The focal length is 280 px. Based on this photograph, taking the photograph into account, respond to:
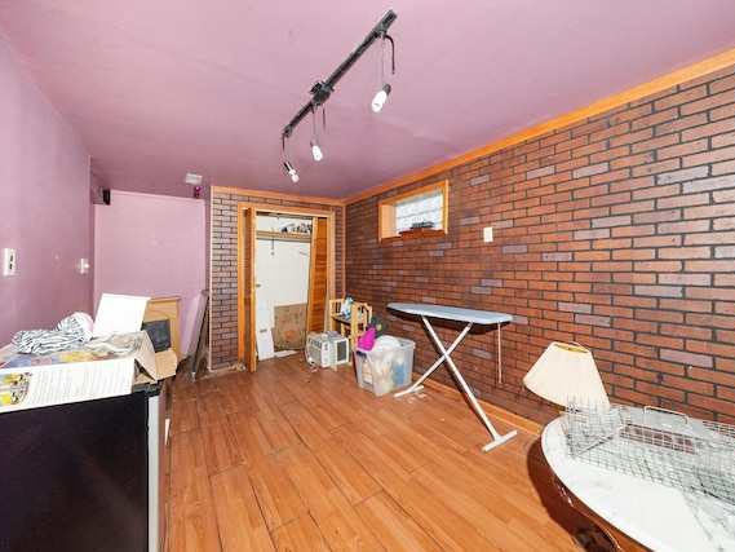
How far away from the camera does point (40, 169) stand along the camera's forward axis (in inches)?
68.3

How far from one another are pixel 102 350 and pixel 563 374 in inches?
76.8

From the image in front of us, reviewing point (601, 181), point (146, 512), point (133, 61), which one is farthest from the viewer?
point (601, 181)

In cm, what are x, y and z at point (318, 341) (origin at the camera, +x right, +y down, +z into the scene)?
(-63, 89, 378)

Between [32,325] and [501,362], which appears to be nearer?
[32,325]

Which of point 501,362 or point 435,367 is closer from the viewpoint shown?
point 501,362

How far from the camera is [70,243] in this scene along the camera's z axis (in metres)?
2.20

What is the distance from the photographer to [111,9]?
1.18 meters

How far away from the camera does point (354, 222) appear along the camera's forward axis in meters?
4.39

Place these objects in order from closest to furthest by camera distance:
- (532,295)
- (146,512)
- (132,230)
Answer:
(146,512)
(532,295)
(132,230)

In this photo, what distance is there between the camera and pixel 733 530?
0.68 meters

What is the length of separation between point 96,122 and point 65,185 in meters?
0.50

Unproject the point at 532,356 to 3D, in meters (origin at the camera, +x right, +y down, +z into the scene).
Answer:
(1.35, 0.65, 2.19)

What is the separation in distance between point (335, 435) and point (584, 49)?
289 centimetres

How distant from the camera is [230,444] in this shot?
2.20 m

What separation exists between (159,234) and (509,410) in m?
4.81

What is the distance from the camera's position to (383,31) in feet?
3.99

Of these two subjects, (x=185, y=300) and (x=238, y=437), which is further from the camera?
(x=185, y=300)

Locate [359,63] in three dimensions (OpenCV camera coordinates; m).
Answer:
(-0.03, -1.09, 1.45)

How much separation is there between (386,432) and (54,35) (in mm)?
2959

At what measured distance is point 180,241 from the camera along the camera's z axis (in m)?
4.26

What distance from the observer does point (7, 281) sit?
1.41 meters

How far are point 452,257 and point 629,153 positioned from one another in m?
1.52
